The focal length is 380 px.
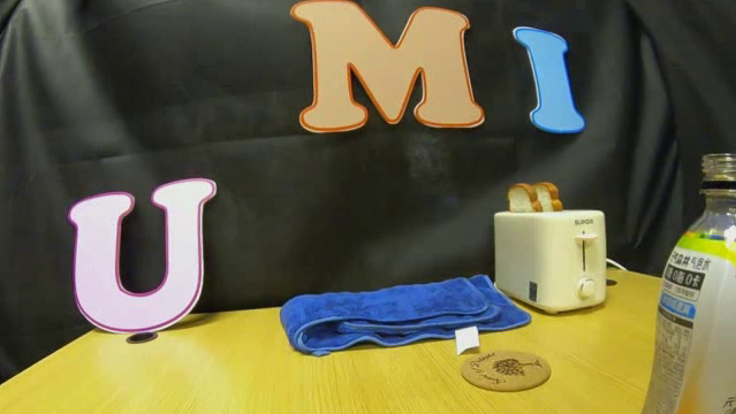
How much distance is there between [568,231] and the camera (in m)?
0.454

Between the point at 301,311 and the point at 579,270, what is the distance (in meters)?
0.395

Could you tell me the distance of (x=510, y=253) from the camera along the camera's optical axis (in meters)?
0.579

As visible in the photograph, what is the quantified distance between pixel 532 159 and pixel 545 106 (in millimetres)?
141

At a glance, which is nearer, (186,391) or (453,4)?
(186,391)

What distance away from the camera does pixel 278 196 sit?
2.023 ft

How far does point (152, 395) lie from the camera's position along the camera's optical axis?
0.882ft

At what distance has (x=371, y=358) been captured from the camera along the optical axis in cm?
36.9

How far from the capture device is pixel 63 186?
0.523 meters

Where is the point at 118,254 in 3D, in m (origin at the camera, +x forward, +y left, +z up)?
(0.539, 0.439, -0.076)

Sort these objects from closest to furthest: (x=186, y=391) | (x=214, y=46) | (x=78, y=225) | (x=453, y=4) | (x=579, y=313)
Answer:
1. (x=186, y=391)
2. (x=579, y=313)
3. (x=78, y=225)
4. (x=214, y=46)
5. (x=453, y=4)

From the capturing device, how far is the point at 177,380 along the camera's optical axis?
0.312 m

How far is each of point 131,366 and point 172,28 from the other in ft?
2.246

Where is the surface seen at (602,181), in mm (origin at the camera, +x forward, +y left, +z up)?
(724, -534, 92)

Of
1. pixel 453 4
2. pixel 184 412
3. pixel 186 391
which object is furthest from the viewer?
pixel 453 4

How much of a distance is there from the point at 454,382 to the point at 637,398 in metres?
0.171

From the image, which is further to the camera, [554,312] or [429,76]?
[429,76]

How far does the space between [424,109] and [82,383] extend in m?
0.709

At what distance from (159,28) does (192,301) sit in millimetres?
613

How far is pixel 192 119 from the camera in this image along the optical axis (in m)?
0.589

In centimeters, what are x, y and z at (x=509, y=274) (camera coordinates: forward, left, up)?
(58.0, -24.0, -12.1)

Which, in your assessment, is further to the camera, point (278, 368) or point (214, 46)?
point (214, 46)

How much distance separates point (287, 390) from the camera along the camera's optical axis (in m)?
0.293
